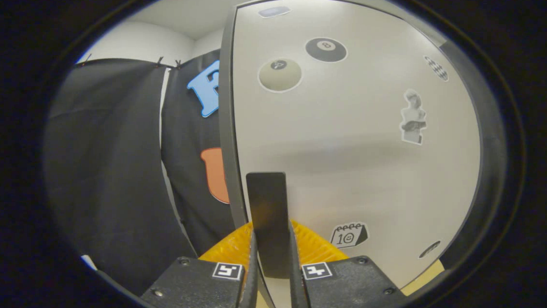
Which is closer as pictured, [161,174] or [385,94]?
[385,94]

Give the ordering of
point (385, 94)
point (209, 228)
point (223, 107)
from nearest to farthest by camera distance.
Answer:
point (385, 94) < point (223, 107) < point (209, 228)

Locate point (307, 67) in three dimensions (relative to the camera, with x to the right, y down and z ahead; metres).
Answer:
(0.038, -0.112, 0.151)

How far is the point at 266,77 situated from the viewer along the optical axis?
0.162 meters

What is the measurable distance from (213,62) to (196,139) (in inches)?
24.14

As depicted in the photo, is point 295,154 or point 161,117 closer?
point 295,154

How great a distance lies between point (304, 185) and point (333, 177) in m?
0.031

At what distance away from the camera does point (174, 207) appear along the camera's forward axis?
0.846 metres

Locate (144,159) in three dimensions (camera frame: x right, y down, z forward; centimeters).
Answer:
(-77.3, 1.7, 72.1)

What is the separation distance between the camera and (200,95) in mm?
869

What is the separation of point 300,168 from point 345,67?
0.468 ft

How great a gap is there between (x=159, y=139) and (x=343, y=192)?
3.570 feet

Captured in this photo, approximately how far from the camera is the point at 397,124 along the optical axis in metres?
0.127

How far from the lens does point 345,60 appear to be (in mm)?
139

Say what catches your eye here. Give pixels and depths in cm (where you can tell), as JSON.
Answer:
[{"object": "black cloth wall", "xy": [107, 179]}, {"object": "small chequered sticker", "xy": [436, 68]}, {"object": "classical bust", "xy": [413, 117]}, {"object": "pale room wall", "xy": [151, 41]}, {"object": "small calendar sticker", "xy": [349, 235], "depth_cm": 14.4}, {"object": "black eight ball sticker", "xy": [326, 49]}]

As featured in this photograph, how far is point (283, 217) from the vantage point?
124 mm

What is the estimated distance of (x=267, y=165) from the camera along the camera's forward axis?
159mm

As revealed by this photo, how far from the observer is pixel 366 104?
0.137m
